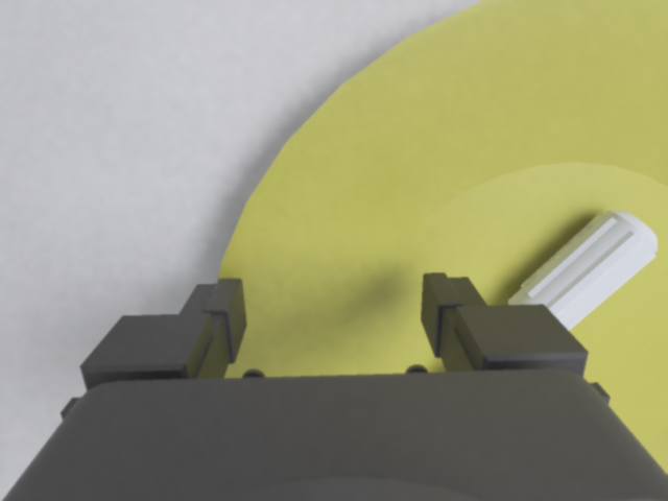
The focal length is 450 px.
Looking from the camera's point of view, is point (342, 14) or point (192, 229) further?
point (192, 229)

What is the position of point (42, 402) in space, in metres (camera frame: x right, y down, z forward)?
(-0.128, 0.067, 0.199)

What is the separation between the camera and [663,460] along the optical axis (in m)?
0.21

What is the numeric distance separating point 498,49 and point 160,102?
112mm

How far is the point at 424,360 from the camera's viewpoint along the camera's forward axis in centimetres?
19.1

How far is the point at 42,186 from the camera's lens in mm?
166

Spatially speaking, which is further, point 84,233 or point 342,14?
point 84,233

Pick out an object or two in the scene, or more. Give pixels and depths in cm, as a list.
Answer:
- plate [468,195]: 16.6 cm
- screwdriver [590,266]: 15.5 cm

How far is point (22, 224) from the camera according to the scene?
17.0cm

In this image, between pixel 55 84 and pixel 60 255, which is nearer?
pixel 55 84

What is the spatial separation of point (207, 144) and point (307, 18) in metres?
0.06

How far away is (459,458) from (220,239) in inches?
5.05

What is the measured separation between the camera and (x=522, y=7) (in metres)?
0.13

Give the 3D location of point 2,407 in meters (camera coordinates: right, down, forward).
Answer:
(-0.146, 0.069, 0.199)

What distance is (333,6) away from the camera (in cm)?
14.7

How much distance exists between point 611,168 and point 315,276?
0.11 metres

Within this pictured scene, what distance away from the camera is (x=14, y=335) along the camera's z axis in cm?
18.7

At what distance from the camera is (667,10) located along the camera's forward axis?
131 mm
